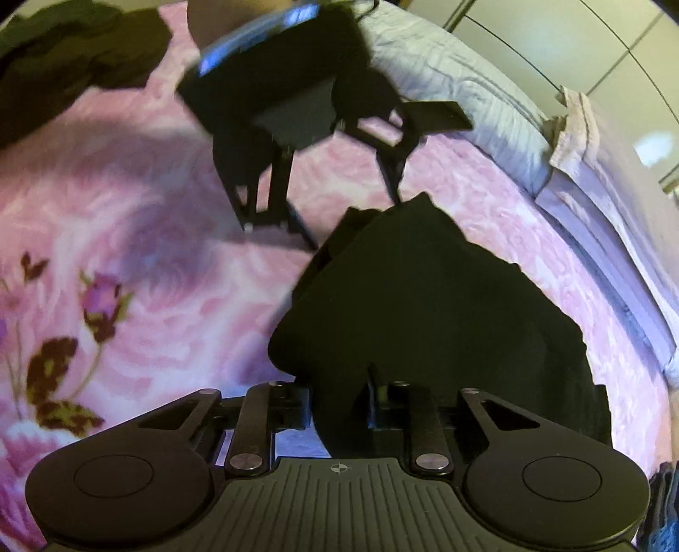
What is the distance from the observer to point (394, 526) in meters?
0.041

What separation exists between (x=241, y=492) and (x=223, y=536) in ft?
0.038

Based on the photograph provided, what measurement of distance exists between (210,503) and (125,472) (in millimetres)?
20

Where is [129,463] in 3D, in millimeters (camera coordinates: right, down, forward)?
(-44, 36, 49)

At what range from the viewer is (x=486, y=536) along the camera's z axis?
0.118 ft

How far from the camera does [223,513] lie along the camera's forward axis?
0.140 ft

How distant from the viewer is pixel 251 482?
5.2 centimetres

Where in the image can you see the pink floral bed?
(127,204)

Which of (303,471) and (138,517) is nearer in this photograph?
(138,517)

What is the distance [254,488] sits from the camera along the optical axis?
1.98 inches

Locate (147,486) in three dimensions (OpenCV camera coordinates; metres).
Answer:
(-0.037, 0.037, 0.044)

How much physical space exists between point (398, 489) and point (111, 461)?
0.061 metres

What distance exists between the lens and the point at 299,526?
0.137ft

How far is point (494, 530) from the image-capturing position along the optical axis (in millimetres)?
37

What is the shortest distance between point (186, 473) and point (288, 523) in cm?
2.4

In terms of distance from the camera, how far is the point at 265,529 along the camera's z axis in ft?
0.133
